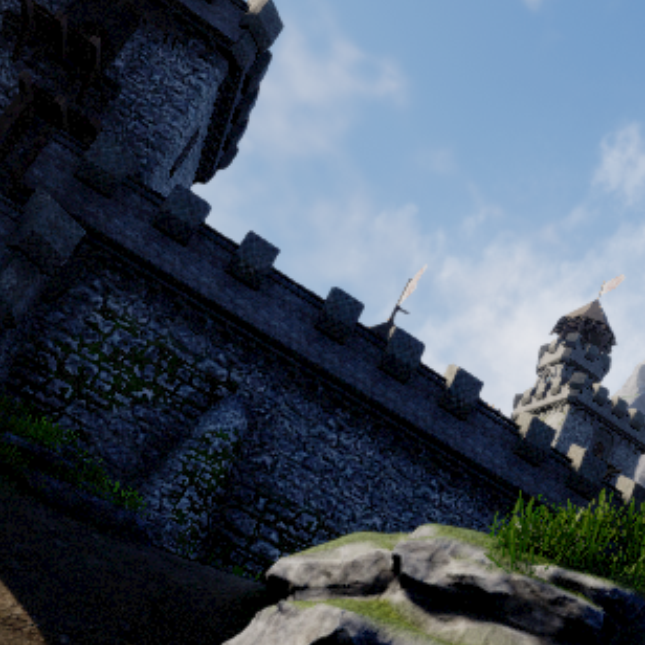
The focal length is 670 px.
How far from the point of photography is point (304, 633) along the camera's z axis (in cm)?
750

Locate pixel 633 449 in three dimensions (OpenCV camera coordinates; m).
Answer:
(32.25, 13.23, 66.32)

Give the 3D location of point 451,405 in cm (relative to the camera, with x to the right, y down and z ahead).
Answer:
(533, 352, 2708)

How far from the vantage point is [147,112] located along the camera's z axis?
1178 inches

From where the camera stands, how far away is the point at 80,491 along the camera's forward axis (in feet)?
57.5

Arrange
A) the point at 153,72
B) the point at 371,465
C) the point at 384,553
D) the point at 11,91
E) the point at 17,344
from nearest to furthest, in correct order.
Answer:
the point at 384,553 → the point at 17,344 → the point at 371,465 → the point at 11,91 → the point at 153,72

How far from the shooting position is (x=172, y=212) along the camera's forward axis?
25.8 metres

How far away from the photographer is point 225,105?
34618mm

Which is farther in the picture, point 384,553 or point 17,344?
point 17,344

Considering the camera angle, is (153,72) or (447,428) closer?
(447,428)

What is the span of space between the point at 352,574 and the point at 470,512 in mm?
19163

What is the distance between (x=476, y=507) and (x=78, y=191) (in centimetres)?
1935

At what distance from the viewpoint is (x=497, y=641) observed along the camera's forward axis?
7.04 meters

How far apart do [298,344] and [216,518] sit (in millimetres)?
7282

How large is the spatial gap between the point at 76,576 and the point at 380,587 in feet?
24.5

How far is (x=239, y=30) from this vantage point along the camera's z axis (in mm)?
32038

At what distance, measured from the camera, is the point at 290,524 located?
24266mm

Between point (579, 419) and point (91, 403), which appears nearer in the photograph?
point (91, 403)

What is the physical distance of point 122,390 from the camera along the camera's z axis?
2407 cm

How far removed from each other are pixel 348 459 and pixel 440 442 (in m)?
3.95

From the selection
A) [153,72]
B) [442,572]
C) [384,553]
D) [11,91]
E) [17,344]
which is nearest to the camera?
[442,572]

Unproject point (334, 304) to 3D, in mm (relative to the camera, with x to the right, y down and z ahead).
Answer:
(520, -480, 26631)

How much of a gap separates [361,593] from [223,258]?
1901 cm
